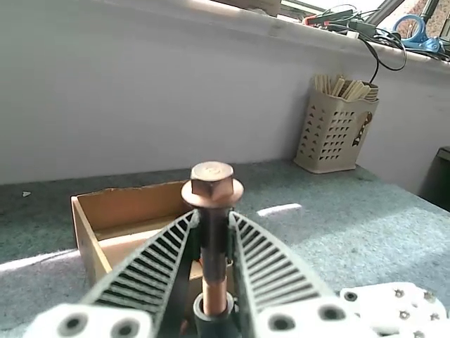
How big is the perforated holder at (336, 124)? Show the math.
Actual size ≈ 15.4 cm
Edge pixels: (325, 172), (344, 99)
Apparent size = sqrt((344 - 325)^2 + (172 - 99)^2) = 75 px
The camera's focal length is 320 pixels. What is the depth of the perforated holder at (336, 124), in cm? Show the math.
Distance from the camera = focal length * actual size / apparent size = 320 * 15.4 / 75 = 65.7 cm
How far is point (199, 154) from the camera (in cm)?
56.9
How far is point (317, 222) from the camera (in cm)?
47.0
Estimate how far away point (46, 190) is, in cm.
42.5
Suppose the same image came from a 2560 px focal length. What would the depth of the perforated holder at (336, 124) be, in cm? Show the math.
Distance from the camera = focal length * actual size / apparent size = 2560 * 15.4 / 75 = 525.7 cm
